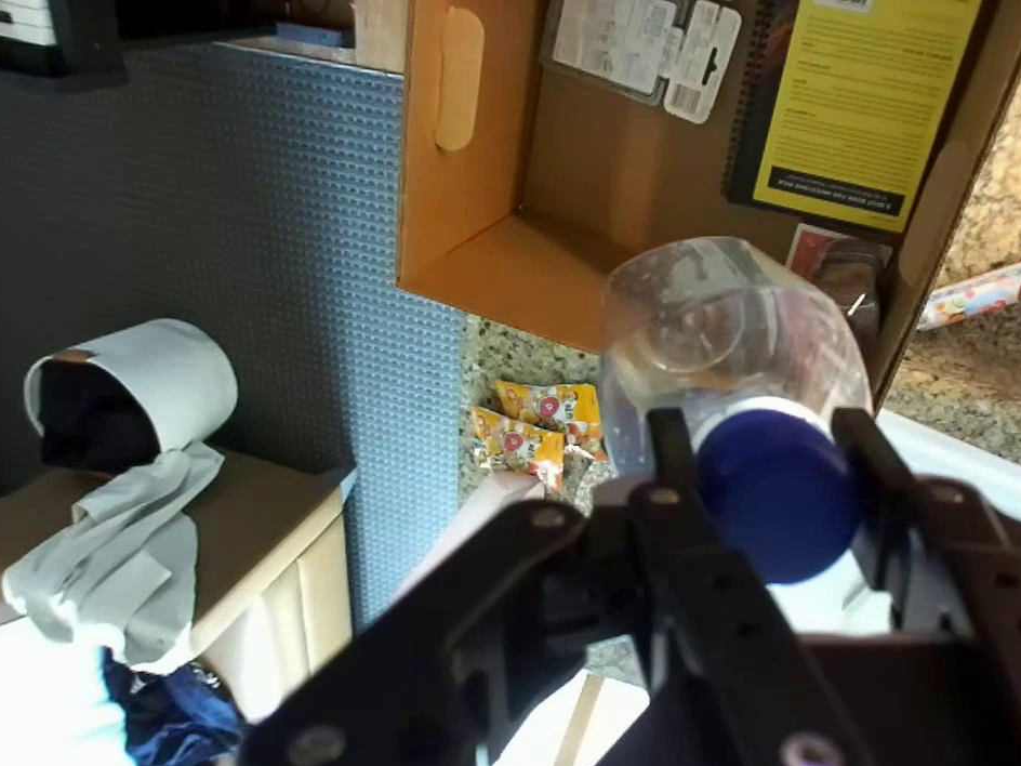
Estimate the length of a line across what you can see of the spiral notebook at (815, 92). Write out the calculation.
Real span ≈ 17.7 cm
Opposite edges: (744, 79), (942, 117)
Span in pixels = √((942 − 744)² + (117 − 79)²) = 202 px
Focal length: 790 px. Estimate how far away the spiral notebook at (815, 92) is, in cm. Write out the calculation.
Depth = focal length × real span ÷ span in pixels = 790 × 17.7 ÷ 202 = 69.2 cm
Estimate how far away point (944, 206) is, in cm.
53.6
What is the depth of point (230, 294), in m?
2.107
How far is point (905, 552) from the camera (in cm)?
13.0
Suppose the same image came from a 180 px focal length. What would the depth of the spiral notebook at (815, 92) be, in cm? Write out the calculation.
Depth = focal length × real span ÷ span in pixels = 180 × 17.7 ÷ 202 = 15.8 cm
